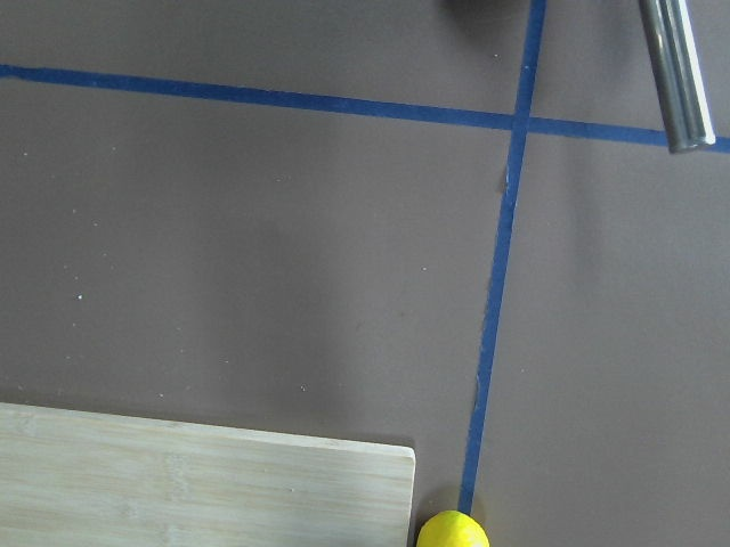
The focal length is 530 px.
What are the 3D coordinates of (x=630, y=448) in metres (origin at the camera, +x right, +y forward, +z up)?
(0.192, 0.383, -0.129)

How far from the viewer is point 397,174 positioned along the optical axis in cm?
36.1

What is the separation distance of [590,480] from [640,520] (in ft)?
0.164

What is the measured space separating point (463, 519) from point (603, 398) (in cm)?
13.4

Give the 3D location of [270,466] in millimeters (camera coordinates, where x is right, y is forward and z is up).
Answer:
(-69, 380, -141)

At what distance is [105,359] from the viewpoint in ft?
1.276

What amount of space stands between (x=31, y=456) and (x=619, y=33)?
505 millimetres

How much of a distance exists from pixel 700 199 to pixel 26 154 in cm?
46.5

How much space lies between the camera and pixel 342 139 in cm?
35.9

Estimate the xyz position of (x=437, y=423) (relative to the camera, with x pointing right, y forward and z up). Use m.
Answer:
(0.052, 0.385, -0.111)

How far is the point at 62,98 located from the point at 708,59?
433mm

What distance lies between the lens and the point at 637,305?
0.367 meters

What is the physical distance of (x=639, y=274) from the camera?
0.364 meters

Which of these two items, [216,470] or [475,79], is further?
[216,470]

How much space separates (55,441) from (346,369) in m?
0.219

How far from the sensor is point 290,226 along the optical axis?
369mm

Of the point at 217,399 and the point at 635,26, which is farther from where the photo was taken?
the point at 217,399

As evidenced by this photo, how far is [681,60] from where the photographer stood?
0.243m

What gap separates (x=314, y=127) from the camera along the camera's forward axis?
0.358 meters

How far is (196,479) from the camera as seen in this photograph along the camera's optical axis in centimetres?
38.3
